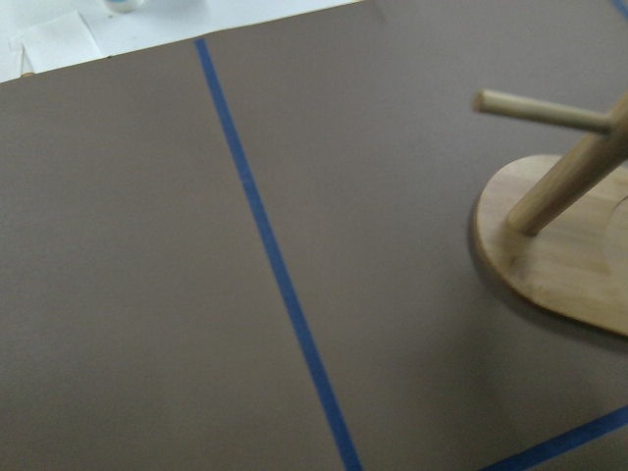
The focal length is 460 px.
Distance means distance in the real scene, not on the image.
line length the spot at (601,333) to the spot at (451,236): 119mm
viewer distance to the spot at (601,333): 311mm
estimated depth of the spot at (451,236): 337mm
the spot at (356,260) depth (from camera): 328mm
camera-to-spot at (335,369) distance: 298mm
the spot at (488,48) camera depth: 411mm
